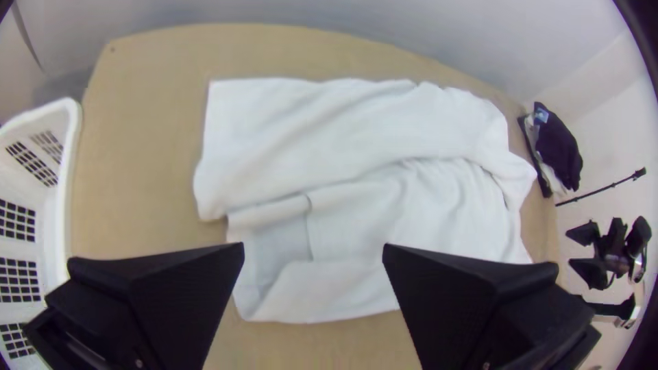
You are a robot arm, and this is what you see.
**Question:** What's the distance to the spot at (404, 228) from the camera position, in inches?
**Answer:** 10.3 in

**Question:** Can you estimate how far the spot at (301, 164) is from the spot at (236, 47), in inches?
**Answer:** 7.9 in

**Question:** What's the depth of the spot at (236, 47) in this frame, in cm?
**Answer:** 27.3 cm

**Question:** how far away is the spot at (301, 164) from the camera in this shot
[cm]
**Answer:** 23.4 cm

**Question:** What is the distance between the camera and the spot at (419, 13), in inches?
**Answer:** 15.6 in

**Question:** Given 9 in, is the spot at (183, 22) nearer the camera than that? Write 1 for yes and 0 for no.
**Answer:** 0

